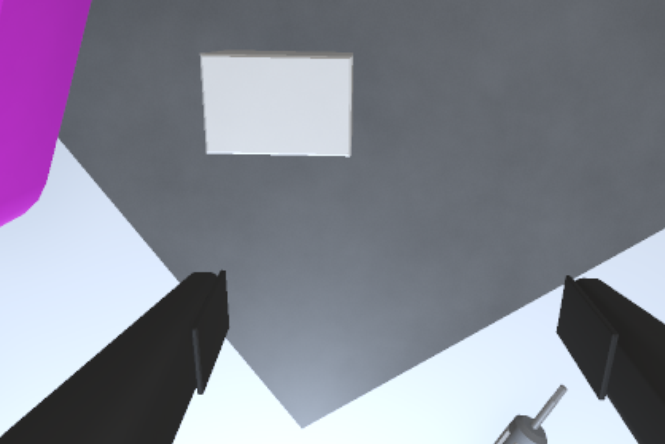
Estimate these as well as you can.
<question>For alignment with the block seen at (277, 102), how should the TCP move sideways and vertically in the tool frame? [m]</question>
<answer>Jog 0.04 meters to the left and 0.02 meters up.</answer>
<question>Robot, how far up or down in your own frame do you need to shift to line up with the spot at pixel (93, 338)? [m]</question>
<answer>Nudge it 0.12 meters down.</answer>
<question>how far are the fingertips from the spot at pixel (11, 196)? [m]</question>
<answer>Around 0.22 meters, I'd say.</answer>
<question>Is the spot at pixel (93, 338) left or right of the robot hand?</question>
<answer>left</answer>
